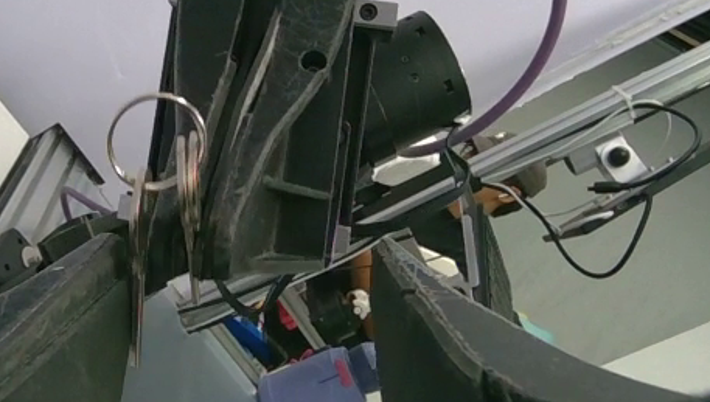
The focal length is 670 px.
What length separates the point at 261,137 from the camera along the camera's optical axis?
6.71 inches

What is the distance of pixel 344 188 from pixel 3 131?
0.556 metres

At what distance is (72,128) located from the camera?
0.759m

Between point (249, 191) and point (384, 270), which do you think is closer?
point (384, 270)

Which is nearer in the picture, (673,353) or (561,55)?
(561,55)

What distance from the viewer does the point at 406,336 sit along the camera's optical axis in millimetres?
105

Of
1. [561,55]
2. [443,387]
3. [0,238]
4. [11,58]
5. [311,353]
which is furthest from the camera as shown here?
[311,353]

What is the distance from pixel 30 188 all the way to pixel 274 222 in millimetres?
543

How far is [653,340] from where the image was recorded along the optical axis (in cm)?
288.5

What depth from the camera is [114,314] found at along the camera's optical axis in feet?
0.412

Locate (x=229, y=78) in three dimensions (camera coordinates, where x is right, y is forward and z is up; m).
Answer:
(-0.036, 0.189, 0.035)

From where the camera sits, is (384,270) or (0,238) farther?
(0,238)

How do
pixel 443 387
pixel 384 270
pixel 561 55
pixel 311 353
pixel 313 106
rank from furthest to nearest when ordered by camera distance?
1. pixel 311 353
2. pixel 561 55
3. pixel 313 106
4. pixel 384 270
5. pixel 443 387

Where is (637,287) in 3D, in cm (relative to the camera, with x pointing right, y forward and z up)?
(121.0, 309.8, -37.3)

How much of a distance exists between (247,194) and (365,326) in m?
1.428

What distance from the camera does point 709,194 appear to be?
3359 mm

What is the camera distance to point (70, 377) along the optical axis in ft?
0.329

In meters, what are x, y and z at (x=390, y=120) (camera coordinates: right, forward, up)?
(0.016, 0.315, 0.038)

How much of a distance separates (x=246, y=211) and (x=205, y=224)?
1.1cm

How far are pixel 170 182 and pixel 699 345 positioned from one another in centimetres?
302.3

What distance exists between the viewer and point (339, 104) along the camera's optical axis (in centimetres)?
21.3

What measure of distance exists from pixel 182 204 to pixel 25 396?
0.228 ft

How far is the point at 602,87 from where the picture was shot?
96.5cm
